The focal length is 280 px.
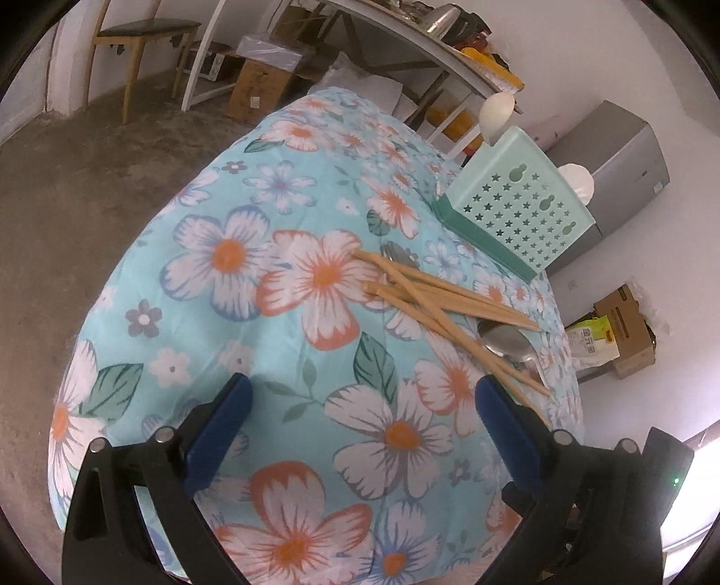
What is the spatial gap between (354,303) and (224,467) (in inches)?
4.11

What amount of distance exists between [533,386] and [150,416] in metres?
0.29

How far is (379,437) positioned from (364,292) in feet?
0.26

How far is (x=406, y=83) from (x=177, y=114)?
1445 mm

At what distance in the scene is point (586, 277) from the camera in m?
1.67

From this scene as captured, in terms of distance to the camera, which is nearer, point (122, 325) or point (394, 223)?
point (122, 325)

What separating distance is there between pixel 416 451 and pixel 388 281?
10.2 centimetres

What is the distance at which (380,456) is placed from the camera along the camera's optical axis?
0.11 metres

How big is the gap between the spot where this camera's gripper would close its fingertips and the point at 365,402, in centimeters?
1.4

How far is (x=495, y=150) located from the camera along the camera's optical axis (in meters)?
0.23

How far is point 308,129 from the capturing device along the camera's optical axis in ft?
0.72

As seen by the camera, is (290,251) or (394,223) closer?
(290,251)

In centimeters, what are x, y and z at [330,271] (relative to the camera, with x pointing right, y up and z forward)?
(-1.7, 1.8, 15.3)

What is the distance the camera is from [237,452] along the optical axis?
8.3 centimetres

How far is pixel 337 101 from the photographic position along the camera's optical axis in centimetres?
32.2

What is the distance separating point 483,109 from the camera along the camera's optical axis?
0.23 m

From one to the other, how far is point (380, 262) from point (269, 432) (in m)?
0.12

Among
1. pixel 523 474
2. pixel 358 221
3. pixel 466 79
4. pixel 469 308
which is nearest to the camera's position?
pixel 523 474

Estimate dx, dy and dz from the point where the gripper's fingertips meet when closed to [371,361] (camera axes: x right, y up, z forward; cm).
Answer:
(0.6, 0.6, 0.6)

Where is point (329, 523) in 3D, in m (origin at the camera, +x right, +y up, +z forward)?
(-0.013, -0.090, 0.087)

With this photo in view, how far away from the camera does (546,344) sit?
0.30 metres

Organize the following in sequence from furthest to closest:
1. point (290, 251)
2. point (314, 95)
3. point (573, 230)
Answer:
point (314, 95) > point (573, 230) > point (290, 251)

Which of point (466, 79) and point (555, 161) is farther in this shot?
point (555, 161)

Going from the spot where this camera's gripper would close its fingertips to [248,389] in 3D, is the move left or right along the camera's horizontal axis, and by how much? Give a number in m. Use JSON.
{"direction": "left", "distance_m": 0.041}

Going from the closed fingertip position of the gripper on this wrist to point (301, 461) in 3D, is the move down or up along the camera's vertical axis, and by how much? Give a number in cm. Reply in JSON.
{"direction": "down", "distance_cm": 2.6}

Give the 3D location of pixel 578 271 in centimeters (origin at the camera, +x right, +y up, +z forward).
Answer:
(179.9, 26.1, 175.1)

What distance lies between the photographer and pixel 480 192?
0.26 meters
